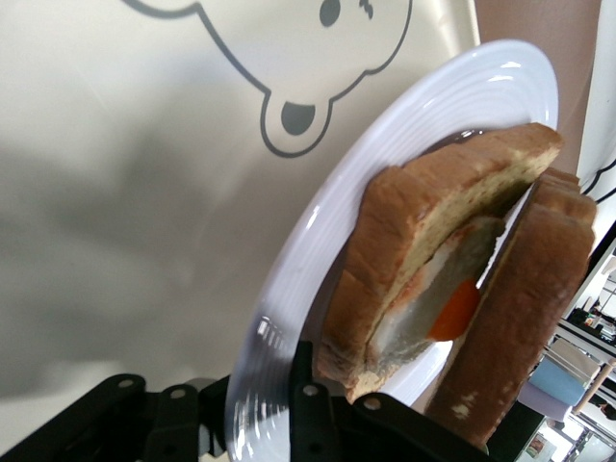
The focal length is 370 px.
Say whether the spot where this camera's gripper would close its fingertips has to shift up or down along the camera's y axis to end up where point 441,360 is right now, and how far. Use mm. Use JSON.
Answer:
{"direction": "down", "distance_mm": 21}

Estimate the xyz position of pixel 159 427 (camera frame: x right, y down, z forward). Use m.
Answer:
(-0.038, 0.049, 0.094)

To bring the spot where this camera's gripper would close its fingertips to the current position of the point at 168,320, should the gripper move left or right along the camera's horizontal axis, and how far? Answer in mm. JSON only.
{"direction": "left", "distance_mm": 47}

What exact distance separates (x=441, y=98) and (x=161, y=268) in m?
0.113

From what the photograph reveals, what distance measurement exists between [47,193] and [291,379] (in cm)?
9.4

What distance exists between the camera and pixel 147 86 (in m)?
0.106

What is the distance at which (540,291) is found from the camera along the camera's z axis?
0.385 ft

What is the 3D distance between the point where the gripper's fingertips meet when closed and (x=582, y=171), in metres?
0.586

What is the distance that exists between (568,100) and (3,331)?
0.450m

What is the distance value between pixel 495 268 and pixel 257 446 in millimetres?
103

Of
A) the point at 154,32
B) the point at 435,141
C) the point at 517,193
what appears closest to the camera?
the point at 154,32

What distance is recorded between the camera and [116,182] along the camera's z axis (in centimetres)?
11.3

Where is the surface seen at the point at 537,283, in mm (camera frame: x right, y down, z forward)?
(72, 15, 118)

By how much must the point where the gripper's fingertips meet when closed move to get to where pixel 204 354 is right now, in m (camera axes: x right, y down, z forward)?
(-0.039, -0.007, 0.009)

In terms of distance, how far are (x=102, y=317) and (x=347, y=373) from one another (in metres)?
0.090

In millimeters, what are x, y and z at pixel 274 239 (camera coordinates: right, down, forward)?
(-16, 2, 170)

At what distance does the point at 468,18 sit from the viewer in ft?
0.574

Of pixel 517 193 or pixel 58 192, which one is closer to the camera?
pixel 58 192

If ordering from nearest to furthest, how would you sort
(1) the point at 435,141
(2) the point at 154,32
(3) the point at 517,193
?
(2) the point at 154,32 < (1) the point at 435,141 < (3) the point at 517,193

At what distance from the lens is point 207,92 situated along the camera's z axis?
0.119 metres

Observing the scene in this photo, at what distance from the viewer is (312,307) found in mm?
131

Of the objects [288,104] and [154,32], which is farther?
[288,104]

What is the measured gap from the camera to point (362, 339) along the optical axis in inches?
4.98

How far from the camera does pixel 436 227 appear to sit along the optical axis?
0.382ft

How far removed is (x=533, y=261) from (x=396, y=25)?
113mm

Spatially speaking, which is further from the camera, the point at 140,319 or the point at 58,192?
the point at 140,319

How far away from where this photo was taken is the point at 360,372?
0.468ft
